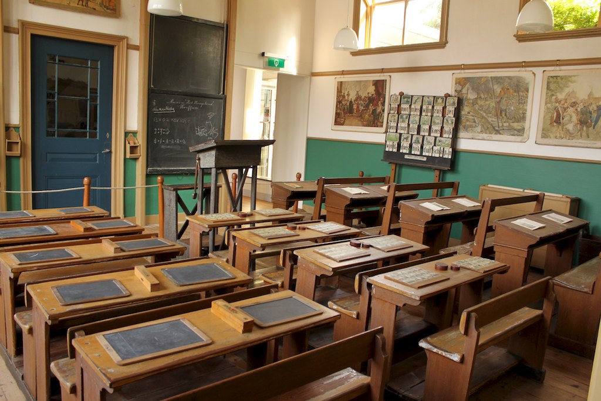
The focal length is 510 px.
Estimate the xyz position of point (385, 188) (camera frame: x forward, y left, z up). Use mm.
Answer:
(6348, -1058, 154)

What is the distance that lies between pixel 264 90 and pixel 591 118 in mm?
6641

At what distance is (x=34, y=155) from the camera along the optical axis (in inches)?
246

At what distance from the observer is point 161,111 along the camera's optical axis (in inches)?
283

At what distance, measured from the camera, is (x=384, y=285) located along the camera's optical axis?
9.27 ft

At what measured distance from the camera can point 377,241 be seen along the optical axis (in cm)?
386

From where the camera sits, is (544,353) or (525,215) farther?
(525,215)

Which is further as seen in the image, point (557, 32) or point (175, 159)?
point (175, 159)

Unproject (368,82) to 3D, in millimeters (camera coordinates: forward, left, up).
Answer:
(8359, -1124, 1939)

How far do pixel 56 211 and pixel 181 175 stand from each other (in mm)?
3381

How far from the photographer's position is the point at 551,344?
13.1ft

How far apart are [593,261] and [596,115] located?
2.20m

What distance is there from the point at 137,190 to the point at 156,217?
511 millimetres

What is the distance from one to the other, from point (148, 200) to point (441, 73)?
4628 mm

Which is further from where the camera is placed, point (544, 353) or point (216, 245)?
point (216, 245)

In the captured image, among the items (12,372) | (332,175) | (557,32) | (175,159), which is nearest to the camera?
(12,372)

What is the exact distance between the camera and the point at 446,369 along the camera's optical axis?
2646 mm

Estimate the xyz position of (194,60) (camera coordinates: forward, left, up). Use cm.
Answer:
(740, 154, 203)

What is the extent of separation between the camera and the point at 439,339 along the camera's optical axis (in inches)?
108

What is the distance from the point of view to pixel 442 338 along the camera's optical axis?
276cm

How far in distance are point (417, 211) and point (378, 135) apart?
3.53 meters

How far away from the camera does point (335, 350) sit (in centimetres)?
194

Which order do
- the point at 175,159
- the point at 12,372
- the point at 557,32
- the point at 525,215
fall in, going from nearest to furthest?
the point at 12,372, the point at 525,215, the point at 557,32, the point at 175,159
